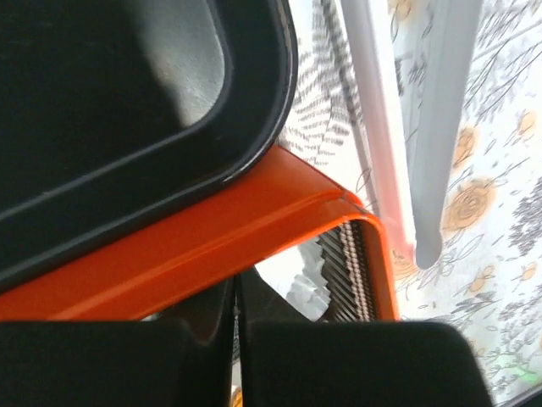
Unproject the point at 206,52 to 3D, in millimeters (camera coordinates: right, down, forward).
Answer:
(-23, -54, 129)

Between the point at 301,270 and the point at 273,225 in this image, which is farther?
the point at 301,270

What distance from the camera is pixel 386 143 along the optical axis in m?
0.165

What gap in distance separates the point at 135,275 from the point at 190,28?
8.4 centimetres

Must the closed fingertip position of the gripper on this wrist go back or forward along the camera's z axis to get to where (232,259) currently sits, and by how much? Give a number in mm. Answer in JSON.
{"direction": "back", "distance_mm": 52}

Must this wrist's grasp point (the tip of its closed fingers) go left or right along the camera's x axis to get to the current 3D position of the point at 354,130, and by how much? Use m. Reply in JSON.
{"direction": "right", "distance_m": 0.050}

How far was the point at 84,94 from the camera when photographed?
0.390 feet

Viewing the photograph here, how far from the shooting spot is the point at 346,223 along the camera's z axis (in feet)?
0.398

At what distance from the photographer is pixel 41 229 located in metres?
0.119

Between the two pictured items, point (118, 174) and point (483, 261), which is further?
point (483, 261)

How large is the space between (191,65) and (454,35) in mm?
115

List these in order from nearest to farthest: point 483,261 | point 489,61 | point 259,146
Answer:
point 259,146 < point 489,61 < point 483,261

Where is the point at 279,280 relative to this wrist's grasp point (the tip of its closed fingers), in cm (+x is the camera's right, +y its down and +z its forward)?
(1.8, 1.7, 3.1)

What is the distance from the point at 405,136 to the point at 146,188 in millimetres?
121

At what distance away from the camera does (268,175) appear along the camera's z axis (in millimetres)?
120

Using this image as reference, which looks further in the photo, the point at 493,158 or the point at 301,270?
the point at 493,158

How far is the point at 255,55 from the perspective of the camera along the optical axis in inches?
5.04

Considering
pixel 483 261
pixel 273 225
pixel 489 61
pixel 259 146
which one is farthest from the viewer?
pixel 483 261

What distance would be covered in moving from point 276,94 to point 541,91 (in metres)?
0.155

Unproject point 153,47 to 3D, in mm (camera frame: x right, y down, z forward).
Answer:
(-40, -53, 121)

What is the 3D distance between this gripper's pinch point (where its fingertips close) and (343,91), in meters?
0.080

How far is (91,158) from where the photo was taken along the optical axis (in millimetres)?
129

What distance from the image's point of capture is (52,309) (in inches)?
3.72

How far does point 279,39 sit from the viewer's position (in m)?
0.121

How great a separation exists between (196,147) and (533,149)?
0.191 metres

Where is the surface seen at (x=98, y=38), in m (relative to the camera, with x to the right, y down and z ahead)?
(-0.056, -0.053, 0.113)

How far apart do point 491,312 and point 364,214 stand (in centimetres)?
22.5
